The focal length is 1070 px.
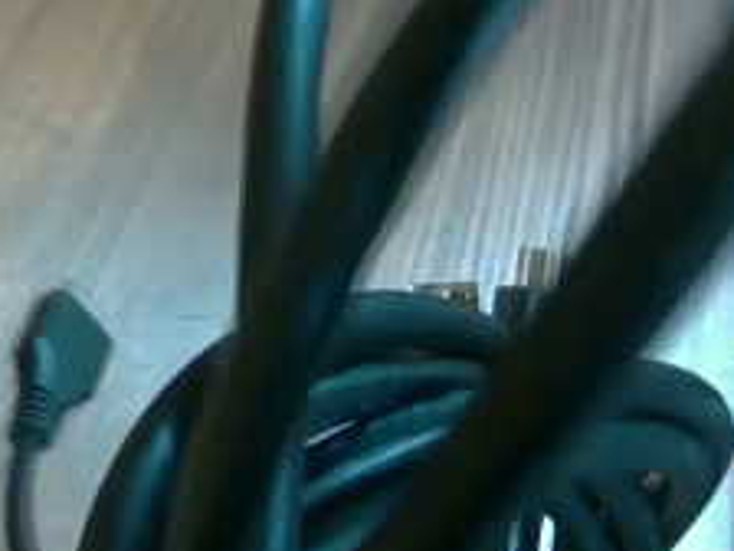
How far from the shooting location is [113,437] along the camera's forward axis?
1.216 feet

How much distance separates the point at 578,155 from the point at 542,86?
4.3cm

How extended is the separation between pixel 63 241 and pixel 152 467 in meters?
0.325

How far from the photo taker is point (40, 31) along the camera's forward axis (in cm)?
45.0

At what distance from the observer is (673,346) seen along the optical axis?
54.0 cm

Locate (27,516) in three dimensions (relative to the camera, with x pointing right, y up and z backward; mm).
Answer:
(-114, -81, -341)

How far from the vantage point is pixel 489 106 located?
1.847 ft

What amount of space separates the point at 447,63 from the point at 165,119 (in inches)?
14.62

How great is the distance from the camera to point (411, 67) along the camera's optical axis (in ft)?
0.330

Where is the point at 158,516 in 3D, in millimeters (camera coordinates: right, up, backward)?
(-18, -21, -91)

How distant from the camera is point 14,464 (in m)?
0.349

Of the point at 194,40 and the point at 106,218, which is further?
the point at 194,40

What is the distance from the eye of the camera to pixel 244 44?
0.503 meters

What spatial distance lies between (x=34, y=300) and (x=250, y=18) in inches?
7.68

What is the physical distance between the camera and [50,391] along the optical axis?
369 mm

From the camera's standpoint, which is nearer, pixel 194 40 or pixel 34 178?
pixel 34 178

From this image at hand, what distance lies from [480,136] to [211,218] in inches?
6.44

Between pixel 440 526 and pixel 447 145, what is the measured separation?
45.5 centimetres

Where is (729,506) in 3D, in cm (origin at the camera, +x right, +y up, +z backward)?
(15.8, -10.4, -50.3)

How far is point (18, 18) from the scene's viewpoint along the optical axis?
17.60 inches
